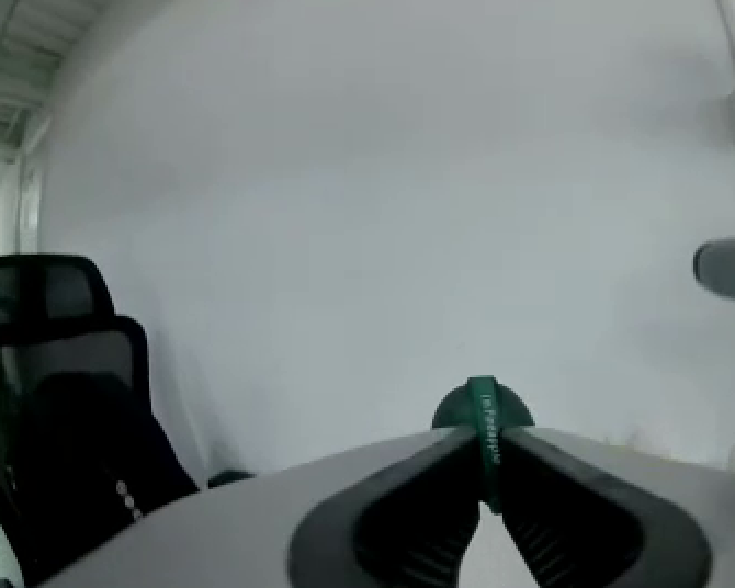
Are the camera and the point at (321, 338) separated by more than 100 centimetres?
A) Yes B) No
B
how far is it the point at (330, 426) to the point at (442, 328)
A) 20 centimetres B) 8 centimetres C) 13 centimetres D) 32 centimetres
D
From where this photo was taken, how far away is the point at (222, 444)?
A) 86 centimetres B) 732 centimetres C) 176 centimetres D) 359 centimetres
A
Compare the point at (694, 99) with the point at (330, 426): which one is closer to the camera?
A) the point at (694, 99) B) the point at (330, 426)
A
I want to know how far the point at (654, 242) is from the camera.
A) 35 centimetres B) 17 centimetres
A
